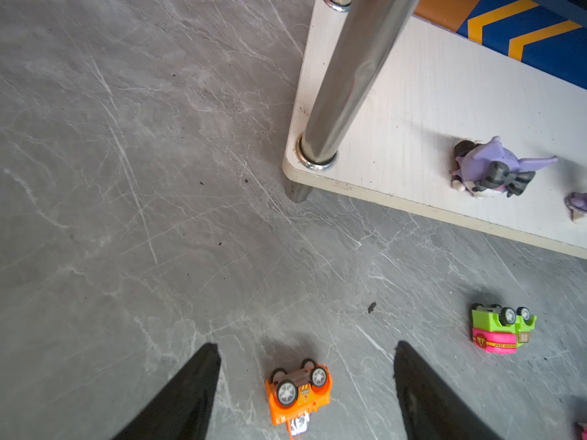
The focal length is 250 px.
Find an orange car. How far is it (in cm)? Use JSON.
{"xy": [296, 391], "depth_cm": 15.6}
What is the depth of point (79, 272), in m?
0.173
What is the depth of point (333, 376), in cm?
19.1
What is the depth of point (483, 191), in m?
0.181
